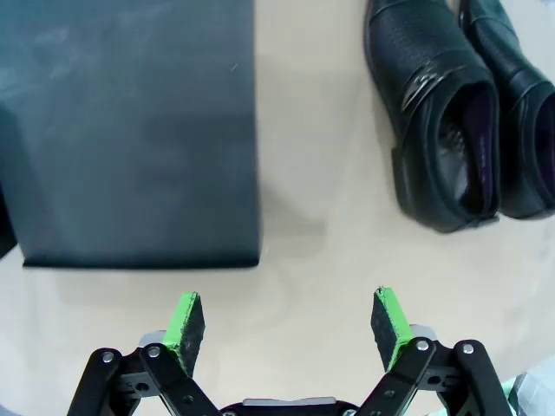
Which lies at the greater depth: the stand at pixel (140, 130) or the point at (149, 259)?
I'd go with the point at (149, 259).
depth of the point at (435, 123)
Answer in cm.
Its depth is about 20 cm.
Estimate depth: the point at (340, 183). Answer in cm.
It's 28 cm away.
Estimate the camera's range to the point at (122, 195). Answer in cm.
20 cm, roughly.
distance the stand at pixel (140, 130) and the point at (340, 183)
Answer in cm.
roughly 18 cm
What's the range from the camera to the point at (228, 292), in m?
0.29 m.
